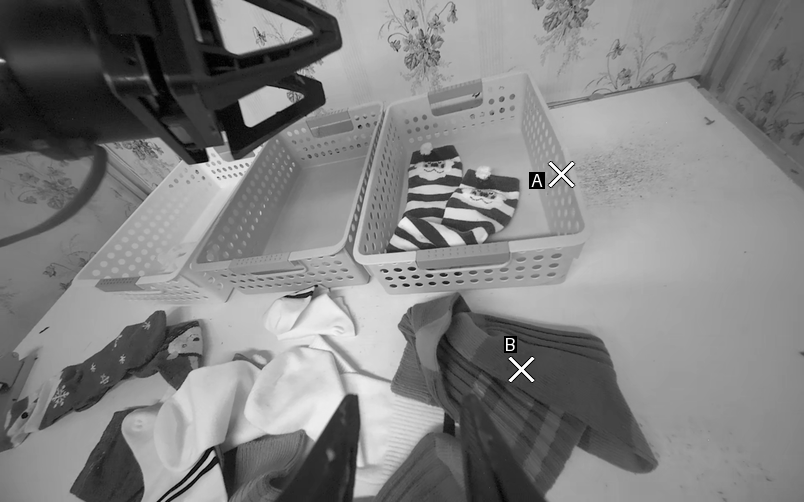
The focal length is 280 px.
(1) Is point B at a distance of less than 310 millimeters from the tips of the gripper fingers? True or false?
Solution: True.
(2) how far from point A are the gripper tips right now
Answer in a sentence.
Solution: The separation between the fingertips and point A measures 272 millimeters.
